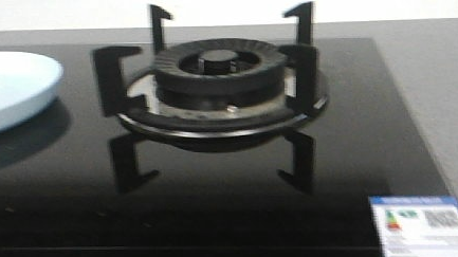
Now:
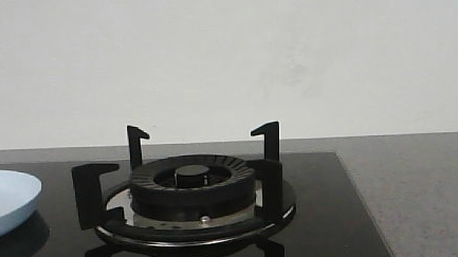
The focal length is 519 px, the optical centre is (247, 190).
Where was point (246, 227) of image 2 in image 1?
[276, 119]
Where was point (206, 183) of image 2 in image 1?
[234, 70]
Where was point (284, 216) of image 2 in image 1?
[315, 106]
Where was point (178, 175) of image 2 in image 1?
[204, 60]
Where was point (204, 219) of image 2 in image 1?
[231, 109]
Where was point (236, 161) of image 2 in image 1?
[266, 46]
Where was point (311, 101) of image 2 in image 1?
out of view
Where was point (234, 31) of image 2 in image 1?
out of view
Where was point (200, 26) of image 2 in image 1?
out of view
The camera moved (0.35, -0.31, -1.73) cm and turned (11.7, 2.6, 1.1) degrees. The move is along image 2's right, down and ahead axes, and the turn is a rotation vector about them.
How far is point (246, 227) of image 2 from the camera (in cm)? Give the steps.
Same point in image 1: (276, 119)
Lens distortion: small
With the camera's turn undone = (276, 119) rotated by (-11.7, -2.6, -1.1) degrees = (252, 225)
Parallax in x = 252 - 246 = 6 px, too small to triangulate
Depth by eye ~ 39.4 cm
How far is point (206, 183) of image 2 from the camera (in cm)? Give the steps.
Same point in image 1: (234, 70)
Lens distortion: small
With the camera's turn undone = (234, 70) rotated by (-11.7, -2.6, -1.1) degrees = (210, 178)
Parallax in y = 178 - 183 = -5 px, too small to triangulate
Depth by eye ~ 44.4 cm
